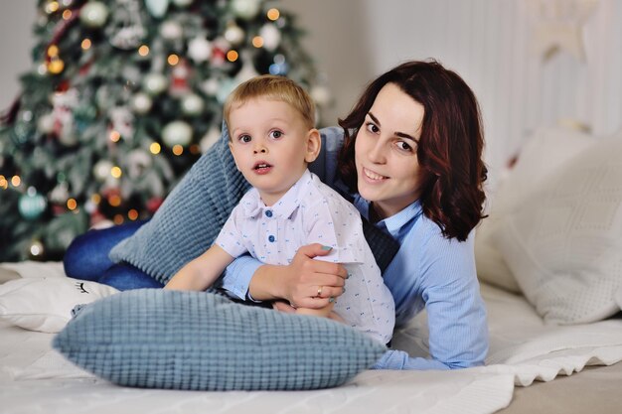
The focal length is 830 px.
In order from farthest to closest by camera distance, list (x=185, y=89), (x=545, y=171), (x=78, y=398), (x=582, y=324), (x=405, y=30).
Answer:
1. (x=405, y=30)
2. (x=185, y=89)
3. (x=545, y=171)
4. (x=582, y=324)
5. (x=78, y=398)

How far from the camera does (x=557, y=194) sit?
2285 millimetres

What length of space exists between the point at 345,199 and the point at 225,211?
310 millimetres

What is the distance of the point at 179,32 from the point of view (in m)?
3.68

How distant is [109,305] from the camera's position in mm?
1304

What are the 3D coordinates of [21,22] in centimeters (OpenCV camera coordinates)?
(-175, -112, 500)

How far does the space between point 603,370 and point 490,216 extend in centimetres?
100

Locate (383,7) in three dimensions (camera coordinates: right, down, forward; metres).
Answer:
(0.45, -1.24, 5.11)

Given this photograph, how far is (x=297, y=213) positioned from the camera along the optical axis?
1604 millimetres

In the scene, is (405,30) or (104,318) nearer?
(104,318)

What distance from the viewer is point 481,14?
401 centimetres

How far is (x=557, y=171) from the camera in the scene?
7.81ft

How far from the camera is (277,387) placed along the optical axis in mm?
1323

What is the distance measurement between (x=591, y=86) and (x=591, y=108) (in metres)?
0.09

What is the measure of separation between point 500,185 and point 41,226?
208 centimetres

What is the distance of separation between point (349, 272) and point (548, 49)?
219 cm

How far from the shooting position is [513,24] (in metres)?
3.71

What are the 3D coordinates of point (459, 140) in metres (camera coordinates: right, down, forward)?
(0.29, -0.13, 1.61)

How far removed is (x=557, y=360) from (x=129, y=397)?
2.80 ft

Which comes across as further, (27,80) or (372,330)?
(27,80)

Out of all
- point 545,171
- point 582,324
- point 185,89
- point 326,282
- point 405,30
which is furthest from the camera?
point 405,30

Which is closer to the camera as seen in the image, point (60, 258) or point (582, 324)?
point (582, 324)

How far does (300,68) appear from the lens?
407 cm
